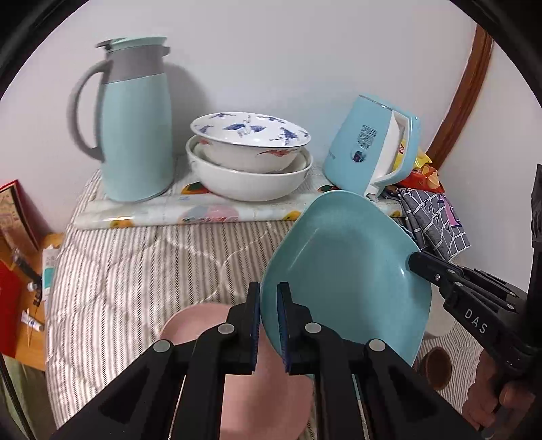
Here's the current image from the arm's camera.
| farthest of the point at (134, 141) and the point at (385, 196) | the point at (385, 196) |
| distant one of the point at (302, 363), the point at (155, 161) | the point at (155, 161) |
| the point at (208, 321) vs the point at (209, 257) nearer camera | the point at (208, 321) |
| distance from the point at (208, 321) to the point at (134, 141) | 23.2 centimeters |
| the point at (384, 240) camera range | 16.5 centimeters |
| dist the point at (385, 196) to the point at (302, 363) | 46.8 centimeters |
